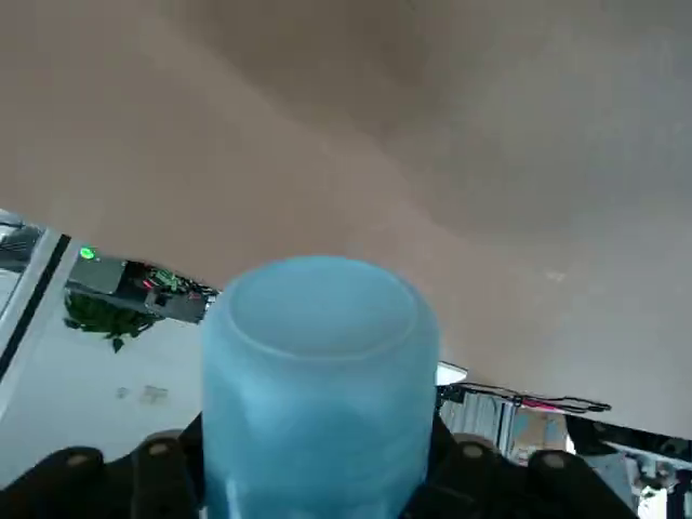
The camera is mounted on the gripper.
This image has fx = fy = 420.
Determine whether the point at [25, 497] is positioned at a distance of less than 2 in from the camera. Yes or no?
No.
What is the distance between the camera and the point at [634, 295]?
9.2 in.
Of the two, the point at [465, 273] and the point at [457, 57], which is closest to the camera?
The point at [457, 57].
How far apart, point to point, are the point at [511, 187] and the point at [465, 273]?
4.4 in.
